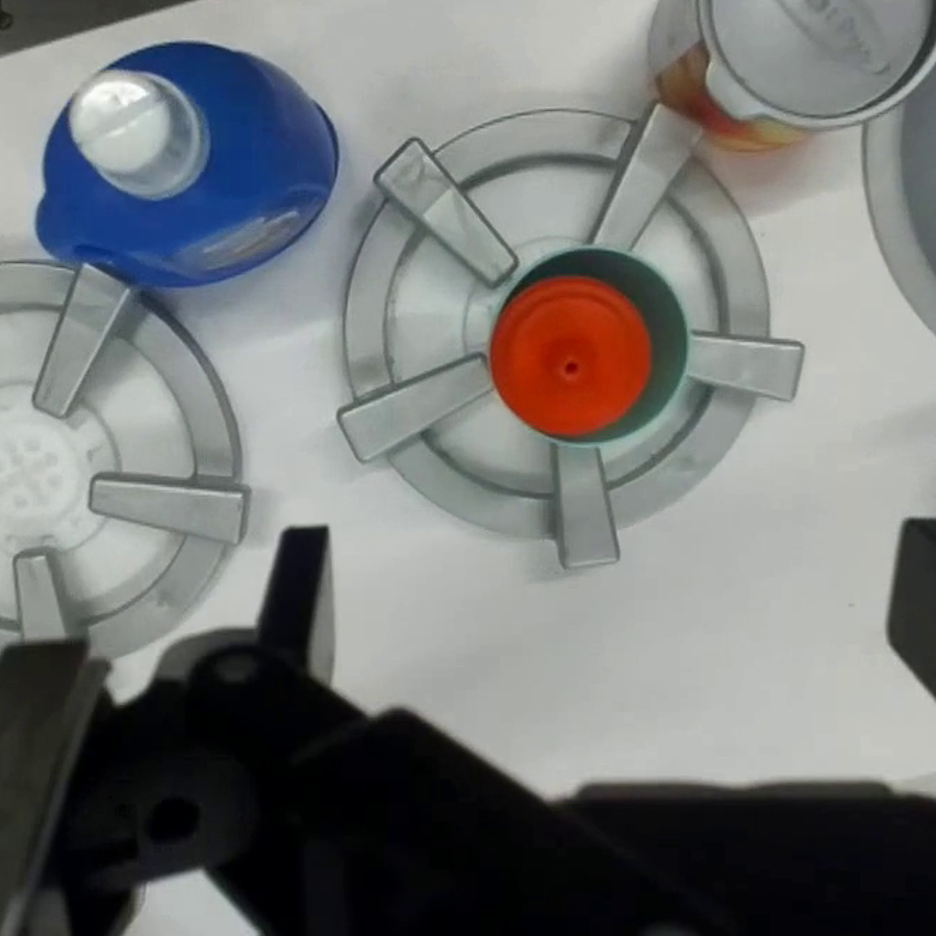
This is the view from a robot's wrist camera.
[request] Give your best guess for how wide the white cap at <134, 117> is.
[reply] About 2.8 centimeters.
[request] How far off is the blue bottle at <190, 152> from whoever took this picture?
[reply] About 21.3 centimeters.
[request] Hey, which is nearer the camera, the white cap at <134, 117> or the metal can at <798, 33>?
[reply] The white cap.
